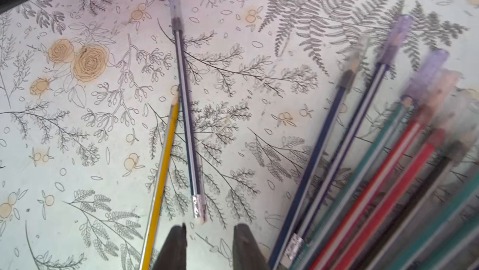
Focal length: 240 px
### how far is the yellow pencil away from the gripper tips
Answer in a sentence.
The gap is 10.4 centimetres.

